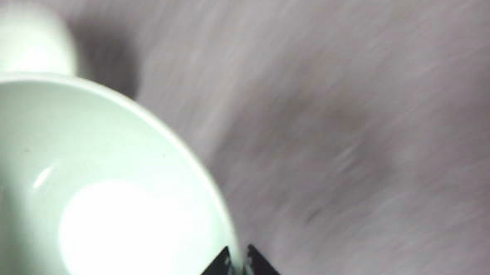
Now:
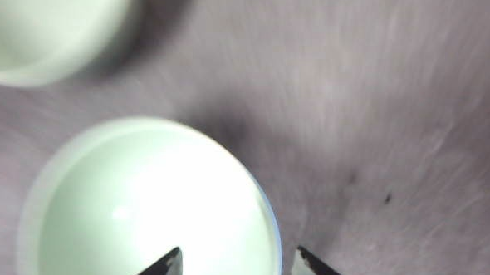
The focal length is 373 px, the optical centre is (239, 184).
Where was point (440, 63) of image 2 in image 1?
[337, 94]
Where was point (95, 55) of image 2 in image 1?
hidden
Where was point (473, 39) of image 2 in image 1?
[361, 69]
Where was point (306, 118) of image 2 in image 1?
[237, 158]
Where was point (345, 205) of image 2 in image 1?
[280, 227]
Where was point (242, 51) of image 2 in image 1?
[181, 113]
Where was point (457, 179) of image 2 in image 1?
[368, 189]
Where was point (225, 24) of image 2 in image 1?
[165, 94]
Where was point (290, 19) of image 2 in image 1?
[213, 81]
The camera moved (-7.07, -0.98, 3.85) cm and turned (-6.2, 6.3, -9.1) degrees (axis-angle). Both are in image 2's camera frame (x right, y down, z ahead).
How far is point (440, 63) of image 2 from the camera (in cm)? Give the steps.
In image 1: (337, 94)
Lens distortion: small
Without the rotation = (337, 94) rotated by (6.2, -6.3, 9.1) degrees = (313, 67)
Parallax in x = 313 - 440 = -127 px
Pixels from centre = 313 - 239 = 74 px
Depth = (focal length * move right - pixels from centre * move ahead) / parallax = (373 * (-7.07) - 74 * 3.85) / (-127) = (-2637.11 - 284.9) / (-127) = -2922.01 / (-127) = 23.0 cm
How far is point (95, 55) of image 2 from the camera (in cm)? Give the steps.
In image 1: hidden, so can't triangulate
Estimated depth ~ 23.2 cm
